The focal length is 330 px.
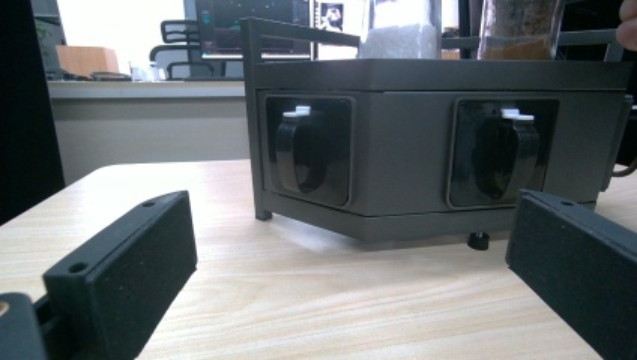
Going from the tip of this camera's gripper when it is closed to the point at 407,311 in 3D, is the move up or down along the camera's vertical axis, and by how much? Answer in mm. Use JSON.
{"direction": "down", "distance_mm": 44}

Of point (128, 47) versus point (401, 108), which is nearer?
point (401, 108)

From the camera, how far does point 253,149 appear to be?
19.7 centimetres

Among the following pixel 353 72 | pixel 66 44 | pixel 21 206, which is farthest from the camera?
pixel 66 44

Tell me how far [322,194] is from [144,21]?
164.61 inches

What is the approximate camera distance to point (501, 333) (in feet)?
0.379

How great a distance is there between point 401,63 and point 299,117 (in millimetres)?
52

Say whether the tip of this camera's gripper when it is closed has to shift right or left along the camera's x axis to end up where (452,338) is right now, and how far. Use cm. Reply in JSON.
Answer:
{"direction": "right", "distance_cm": 3.7}

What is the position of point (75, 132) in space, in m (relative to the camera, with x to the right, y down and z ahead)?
(-1.089, -0.216, 1.453)

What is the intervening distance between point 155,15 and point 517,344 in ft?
13.703

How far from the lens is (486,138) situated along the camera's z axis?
0.165 meters

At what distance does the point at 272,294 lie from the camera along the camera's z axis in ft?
0.453

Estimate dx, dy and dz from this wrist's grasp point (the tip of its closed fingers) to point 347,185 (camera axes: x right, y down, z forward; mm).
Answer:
(5, -5, 46)

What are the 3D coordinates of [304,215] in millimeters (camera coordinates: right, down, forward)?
(-8, 20, 185)

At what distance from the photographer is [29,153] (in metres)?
0.960

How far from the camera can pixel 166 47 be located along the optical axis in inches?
87.80

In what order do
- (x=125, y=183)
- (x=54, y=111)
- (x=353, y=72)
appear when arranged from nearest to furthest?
(x=353, y=72) < (x=125, y=183) < (x=54, y=111)

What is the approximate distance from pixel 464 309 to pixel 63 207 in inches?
11.27

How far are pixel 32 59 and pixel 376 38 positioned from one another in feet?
3.643

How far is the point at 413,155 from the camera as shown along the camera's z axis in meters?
0.157

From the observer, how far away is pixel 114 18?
3535 mm

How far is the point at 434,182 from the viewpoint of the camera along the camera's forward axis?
6.49 inches

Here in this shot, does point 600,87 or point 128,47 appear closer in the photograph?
point 600,87

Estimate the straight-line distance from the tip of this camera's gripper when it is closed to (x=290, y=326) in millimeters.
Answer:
50

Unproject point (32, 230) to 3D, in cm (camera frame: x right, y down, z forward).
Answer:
(-18.7, 3.2, 21.2)

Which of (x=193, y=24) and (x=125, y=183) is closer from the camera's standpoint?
(x=125, y=183)

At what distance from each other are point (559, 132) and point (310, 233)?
0.506ft
